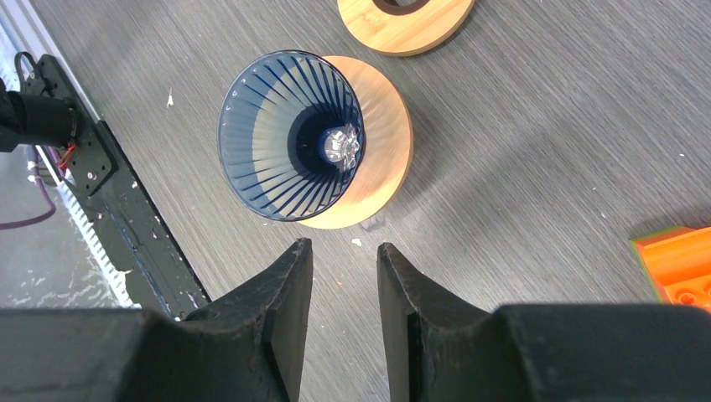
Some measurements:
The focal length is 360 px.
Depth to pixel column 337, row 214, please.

about 25.3 centimeters

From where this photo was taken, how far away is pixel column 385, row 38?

about 30.4 centimeters

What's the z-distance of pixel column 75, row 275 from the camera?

about 50.1 centimeters

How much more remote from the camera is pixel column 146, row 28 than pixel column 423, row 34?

about 14.0 centimeters

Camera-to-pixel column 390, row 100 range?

about 23.5 centimeters

